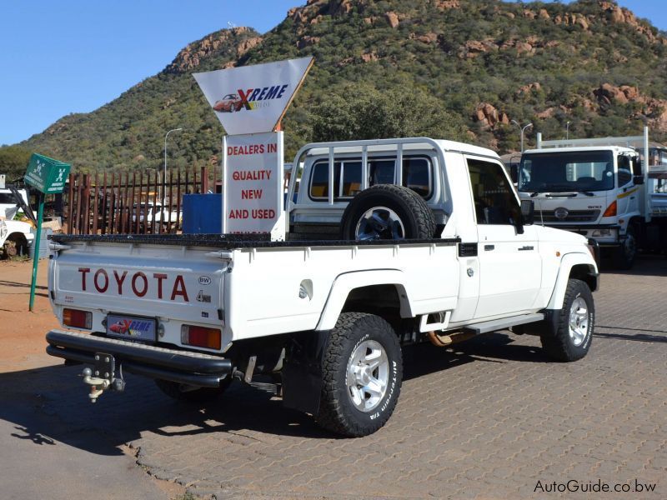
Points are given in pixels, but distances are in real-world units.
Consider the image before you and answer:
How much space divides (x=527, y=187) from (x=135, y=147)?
164ft

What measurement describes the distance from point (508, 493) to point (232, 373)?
5.90 feet

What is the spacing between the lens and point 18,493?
4.39m

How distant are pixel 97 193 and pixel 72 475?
12.5m

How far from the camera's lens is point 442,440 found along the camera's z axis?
5.33 meters

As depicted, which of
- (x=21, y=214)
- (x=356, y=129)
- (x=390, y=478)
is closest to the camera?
(x=390, y=478)

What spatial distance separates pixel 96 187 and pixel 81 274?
11.6 meters

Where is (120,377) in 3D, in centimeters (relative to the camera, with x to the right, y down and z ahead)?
(-139, 84, 493)

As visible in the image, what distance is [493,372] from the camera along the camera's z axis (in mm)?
7531

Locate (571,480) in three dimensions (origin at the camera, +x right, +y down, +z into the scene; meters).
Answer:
(1.44, 1.39, 4.55)

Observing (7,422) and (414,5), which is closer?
(7,422)

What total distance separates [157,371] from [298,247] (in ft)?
3.89

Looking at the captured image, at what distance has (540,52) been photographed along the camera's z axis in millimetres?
67125

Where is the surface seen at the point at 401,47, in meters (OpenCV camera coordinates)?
(6.10, -18.24, 67.75)

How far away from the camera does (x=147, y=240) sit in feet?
16.5

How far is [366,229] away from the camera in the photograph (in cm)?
638

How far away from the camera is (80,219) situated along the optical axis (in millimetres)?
17031

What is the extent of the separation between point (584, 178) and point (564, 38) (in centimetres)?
5826

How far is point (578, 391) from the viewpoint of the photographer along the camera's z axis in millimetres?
6703

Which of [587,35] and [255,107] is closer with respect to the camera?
[255,107]

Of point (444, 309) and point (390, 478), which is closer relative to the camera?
point (390, 478)

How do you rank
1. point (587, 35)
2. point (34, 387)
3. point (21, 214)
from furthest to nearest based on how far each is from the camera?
1. point (587, 35)
2. point (21, 214)
3. point (34, 387)

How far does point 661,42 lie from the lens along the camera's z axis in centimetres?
7269
